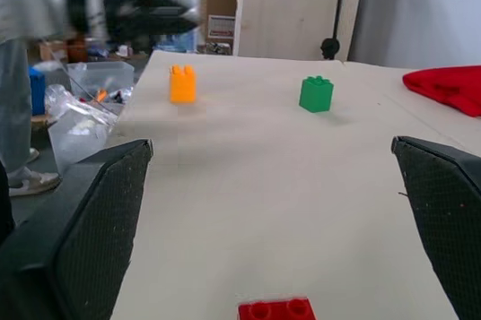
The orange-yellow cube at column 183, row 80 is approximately 3.1 cm in width.
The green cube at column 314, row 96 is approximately 4.3 cm in width.
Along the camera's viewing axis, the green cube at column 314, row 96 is 48.2 cm out.
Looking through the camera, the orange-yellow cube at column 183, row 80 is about 46.4 cm away.
